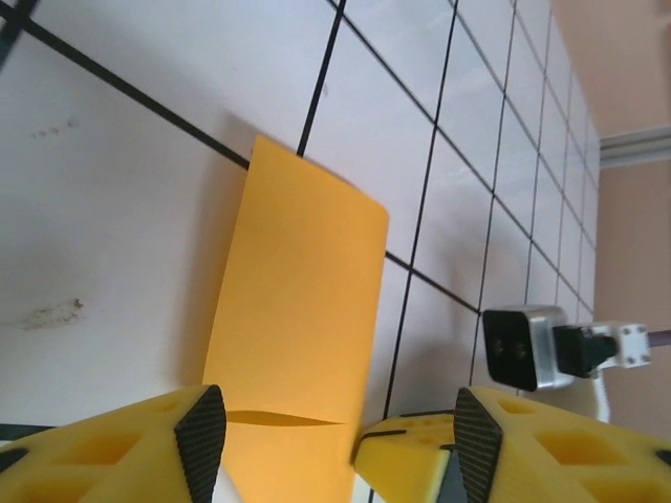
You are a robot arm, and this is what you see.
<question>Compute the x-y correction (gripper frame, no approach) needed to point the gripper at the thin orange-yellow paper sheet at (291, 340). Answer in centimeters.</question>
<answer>1.8 left, 3.3 down</answer>
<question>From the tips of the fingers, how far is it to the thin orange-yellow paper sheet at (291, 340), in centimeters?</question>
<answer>7.5</answer>
